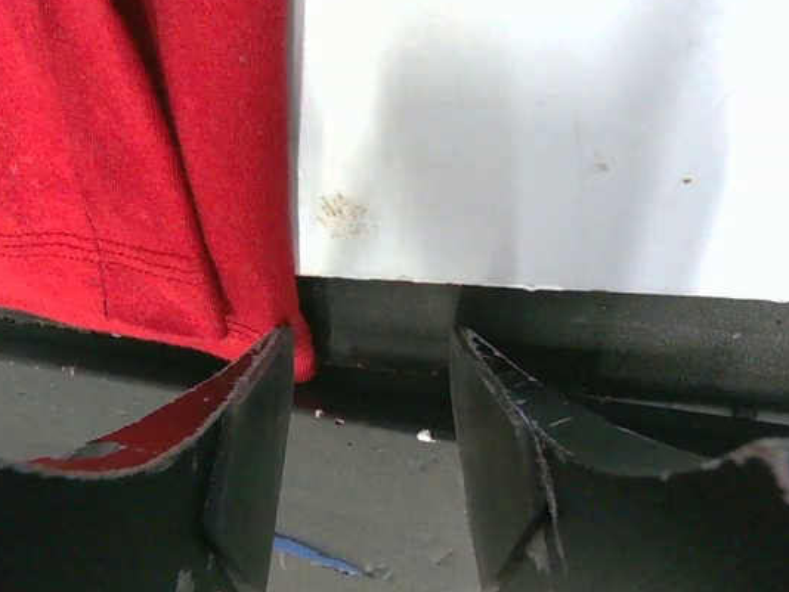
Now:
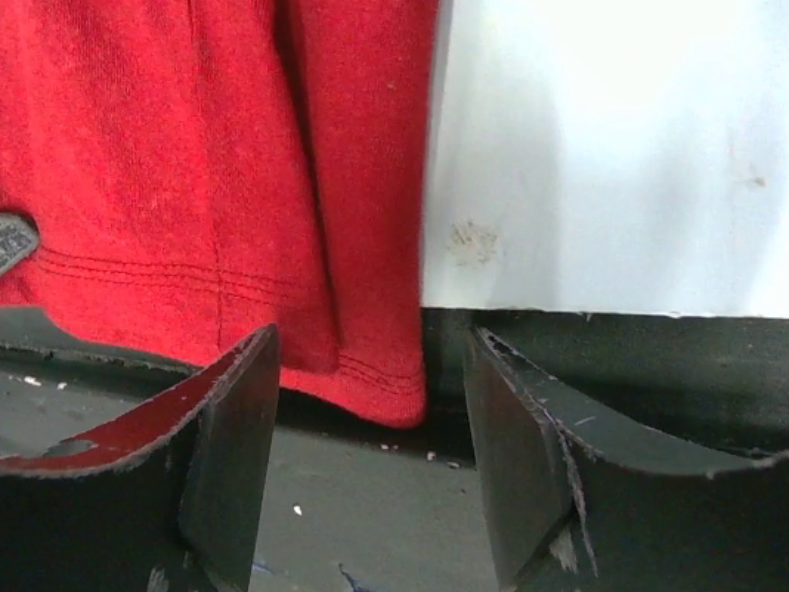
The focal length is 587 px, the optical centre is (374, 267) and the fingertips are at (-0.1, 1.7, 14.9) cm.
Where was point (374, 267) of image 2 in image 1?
[247, 237]
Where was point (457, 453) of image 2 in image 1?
[343, 410]
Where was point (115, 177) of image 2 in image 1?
out of view
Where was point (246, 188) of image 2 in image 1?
[109, 155]
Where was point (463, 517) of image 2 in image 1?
[351, 467]
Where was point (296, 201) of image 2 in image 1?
[162, 171]
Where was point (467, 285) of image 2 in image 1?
[341, 256]
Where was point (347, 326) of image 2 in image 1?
[228, 293]
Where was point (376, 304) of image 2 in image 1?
[253, 272]
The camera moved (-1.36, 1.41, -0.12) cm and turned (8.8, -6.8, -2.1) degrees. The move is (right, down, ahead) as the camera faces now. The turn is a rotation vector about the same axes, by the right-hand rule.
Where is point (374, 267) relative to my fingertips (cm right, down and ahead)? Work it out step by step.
Match in image 1: (247, 237)
Lens distortion: small
Without the rotation = (247, 237) rotated by (-8.8, 6.8, 2.1) degrees = (318, 324)
Shift in y = 324 - 267 = 57 px
Pixels from centre = 324 - 267 = 57 px
Depth = (focal length * move down - pixels from centre * move ahead) / shift = (587 * 1.41 - 57 * (-0.12)) / 57 = (827.67 - (-6.84)) / 57 = 834.51 / 57 = 14.6 cm
Right of the camera = (x - centre x) * depth / focal length = (374 - 374) * 14.6 / 587 = 0.0 cm
Down from the camera = (y - centre y) * depth / focal length = (267 - 267) * 14.6 / 587 = 0.0 cm
From the fingertips = (right, down, depth) - fingertips = (0.0, 0.0, 14.6) - (-0.1, 1.7, 14.9) = (0.1, -1.7, -0.3) cm
Between the fingers? maybe
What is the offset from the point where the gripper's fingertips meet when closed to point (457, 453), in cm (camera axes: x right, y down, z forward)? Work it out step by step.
Match in image 1: (343, 410)
Lens distortion: small
Without the rotation = (343, 410) rotated by (-8.8, 6.8, 2.1) degrees = (406, 510)
Shift in y = 510 - 453 = 57 px
Pixels from centre = 510 - 267 = 243 px
Depth = (focal length * move down - pixels from centre * move ahead) / shift = (587 * 1.41 - 243 * (-0.12)) / 57 = (827.67 - (-29.16)) / 57 = 856.83 / 57 = 15.0 cm
Right of the camera = (x - centre x) * depth / focal length = (457 - 374) * 15.0 / 587 = 2.1 cm
Down from the camera = (y - centre y) * depth / focal length = (453 - 267) * 15.0 / 587 = 4.8 cm
From the fingertips = (right, down, depth) - fingertips = (2.1, 4.8, 15.0) - (-0.1, 1.7, 14.9) = (2.2, 3.1, 0.1) cm
Between the fingers? no
